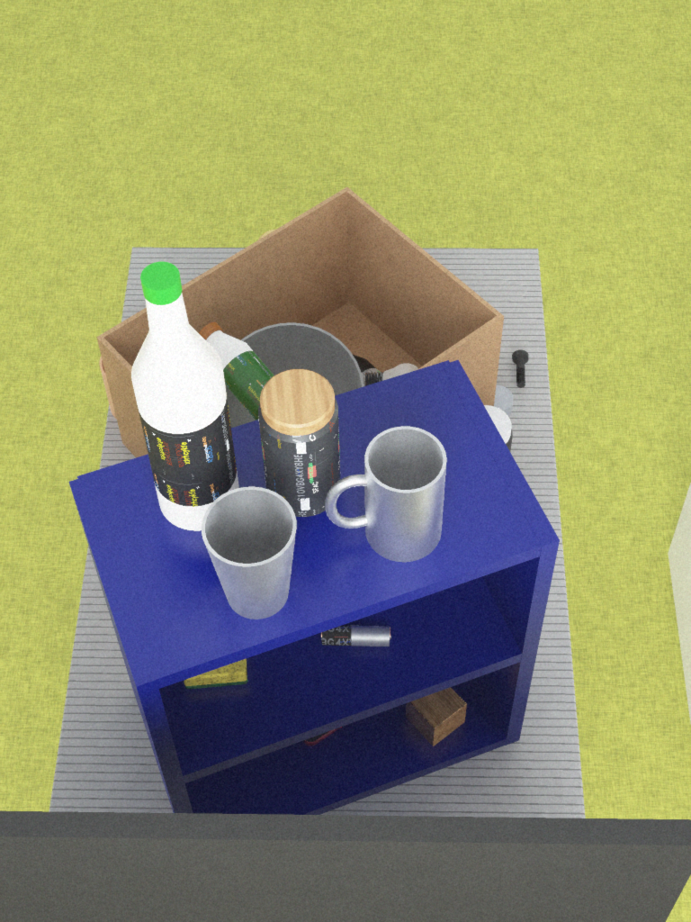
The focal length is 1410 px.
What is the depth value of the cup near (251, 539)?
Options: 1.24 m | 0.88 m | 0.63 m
1.24 m
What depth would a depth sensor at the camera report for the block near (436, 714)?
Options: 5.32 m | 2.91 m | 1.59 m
1.59 m
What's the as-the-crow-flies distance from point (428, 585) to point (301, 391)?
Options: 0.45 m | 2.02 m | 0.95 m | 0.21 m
0.21 m
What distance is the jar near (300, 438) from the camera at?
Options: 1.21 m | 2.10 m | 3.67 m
1.21 m
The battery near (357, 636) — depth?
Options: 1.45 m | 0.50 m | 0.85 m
1.45 m
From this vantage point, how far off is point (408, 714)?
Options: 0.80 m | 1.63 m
1.63 m
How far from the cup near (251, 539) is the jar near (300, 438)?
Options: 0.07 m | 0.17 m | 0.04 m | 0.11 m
0.11 m
